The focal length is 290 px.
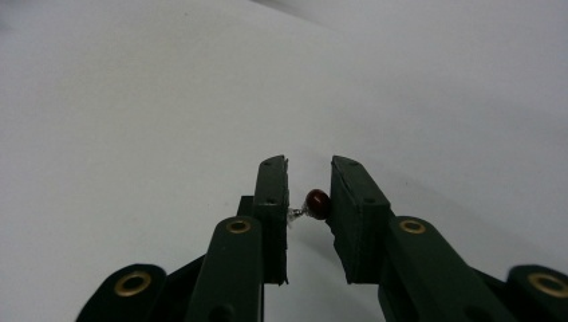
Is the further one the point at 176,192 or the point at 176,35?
the point at 176,35

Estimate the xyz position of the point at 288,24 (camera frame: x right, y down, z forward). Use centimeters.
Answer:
(0.4, -9.2, 19.8)

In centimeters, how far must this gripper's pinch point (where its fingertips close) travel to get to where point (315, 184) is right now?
2.7

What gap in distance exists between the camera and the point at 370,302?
0.364ft

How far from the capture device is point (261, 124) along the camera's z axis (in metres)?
0.161

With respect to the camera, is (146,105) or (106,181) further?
(146,105)

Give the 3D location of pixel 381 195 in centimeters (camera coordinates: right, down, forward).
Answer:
(2.5, 0.9, 7.6)

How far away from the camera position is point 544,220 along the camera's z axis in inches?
4.53

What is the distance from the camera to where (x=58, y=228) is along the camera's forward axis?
0.149 meters

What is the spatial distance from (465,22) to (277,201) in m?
0.175

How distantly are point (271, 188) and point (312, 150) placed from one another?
7.0cm

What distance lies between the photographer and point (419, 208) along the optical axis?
12.5 cm

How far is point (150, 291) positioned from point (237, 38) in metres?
0.182

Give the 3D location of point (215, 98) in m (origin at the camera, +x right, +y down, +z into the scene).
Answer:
(-0.041, -0.037, 0.175)

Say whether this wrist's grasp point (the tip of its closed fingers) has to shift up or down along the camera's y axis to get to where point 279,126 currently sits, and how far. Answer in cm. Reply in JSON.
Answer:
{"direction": "up", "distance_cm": 2.5}

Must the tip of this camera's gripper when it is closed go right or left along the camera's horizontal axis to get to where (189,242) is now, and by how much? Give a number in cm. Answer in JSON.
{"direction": "left", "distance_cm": 5.2}

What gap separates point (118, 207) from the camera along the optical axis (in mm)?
150

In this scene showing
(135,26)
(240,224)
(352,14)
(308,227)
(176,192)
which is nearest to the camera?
(240,224)

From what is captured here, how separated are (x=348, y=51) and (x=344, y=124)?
5.4 centimetres

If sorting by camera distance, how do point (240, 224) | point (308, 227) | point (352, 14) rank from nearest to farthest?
1. point (240, 224)
2. point (308, 227)
3. point (352, 14)

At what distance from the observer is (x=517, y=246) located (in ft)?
0.369

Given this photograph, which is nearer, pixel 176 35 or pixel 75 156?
pixel 75 156

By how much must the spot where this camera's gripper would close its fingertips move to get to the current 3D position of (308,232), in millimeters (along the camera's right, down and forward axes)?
(2, 25, 15)

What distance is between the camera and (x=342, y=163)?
96 millimetres

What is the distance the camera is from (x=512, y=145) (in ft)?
0.433

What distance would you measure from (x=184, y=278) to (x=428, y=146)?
0.122m

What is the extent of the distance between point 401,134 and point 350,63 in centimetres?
5.6
